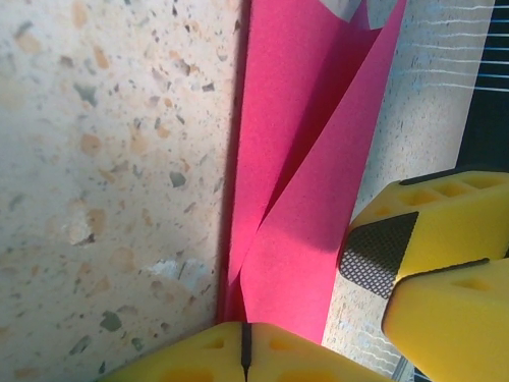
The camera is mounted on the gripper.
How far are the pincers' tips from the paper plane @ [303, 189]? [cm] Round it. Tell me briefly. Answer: The paper plane @ [303, 189] is 4 cm away.
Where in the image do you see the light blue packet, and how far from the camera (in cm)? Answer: I don't see the light blue packet anywhere in the frame.
